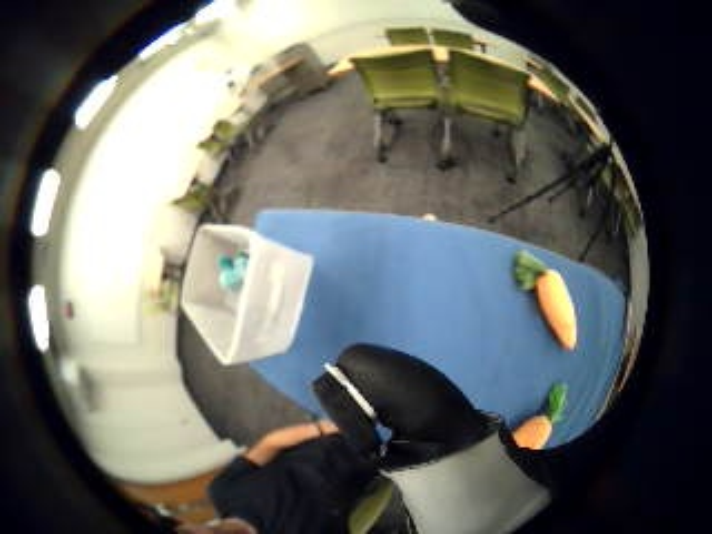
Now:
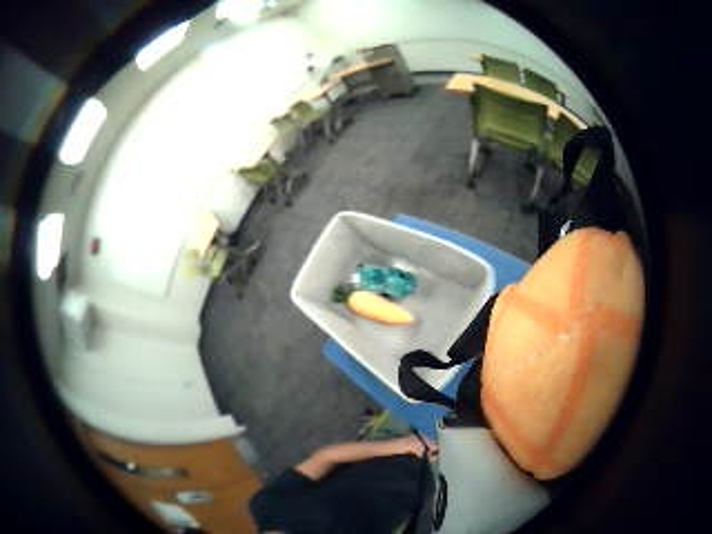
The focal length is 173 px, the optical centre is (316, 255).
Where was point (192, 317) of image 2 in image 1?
[168, 355]
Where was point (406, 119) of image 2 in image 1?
[320, 113]
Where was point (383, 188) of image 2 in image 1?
[304, 184]
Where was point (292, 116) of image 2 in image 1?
[217, 136]
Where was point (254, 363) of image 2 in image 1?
[231, 382]
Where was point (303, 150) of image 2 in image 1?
[232, 166]
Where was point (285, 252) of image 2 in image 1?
hidden
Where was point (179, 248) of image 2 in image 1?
[138, 292]
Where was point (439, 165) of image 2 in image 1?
[352, 148]
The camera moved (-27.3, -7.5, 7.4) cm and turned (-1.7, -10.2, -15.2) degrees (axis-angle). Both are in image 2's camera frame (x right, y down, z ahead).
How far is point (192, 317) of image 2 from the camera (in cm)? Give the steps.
Match in image 1: (168, 355)
Lens distortion: too large to triangulate
Estimated depth: about 233.2 cm
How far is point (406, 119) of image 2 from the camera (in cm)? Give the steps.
Match in image 1: (320, 113)
Lens distortion: too large to triangulate
Estimated depth: about 169.8 cm
